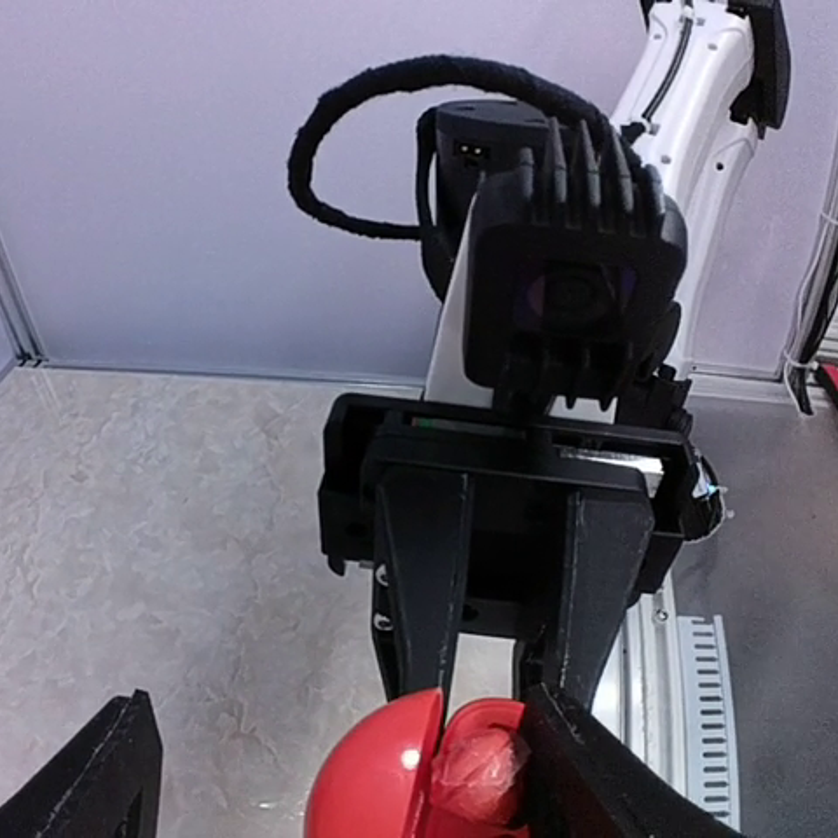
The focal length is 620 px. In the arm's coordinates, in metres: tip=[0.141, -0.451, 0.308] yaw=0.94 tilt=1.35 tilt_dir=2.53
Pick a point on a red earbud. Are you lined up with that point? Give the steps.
Red earbud: pixel (477, 772)
Spot straight below the gripper: (337, 725)
Error right in the picture ≈ 0.021 m
Error up in the picture ≈ -0.010 m
Picture right, in the arm's axes = (cos(yaw), sin(yaw)) = (cos(0.94), sin(0.94)) = (0.590, 0.808)
Picture up, in the arm's axes = (-sin(yaw), cos(yaw)) = (-0.808, 0.590)
Move = error right × picture right + error up × picture up = 0.021 × (0.590, 0.808) + (-0.010) × (-0.808, 0.590) = (0.020, 0.011) m
New position = tip + move = (0.141, -0.451) + (0.020, 0.011) = (0.161, -0.440) m
Length of the move = √(0.020² + 0.011²) = 0.023 m
Lined up (within 0.02 m)? 0.023 ≥ 0.02, so no
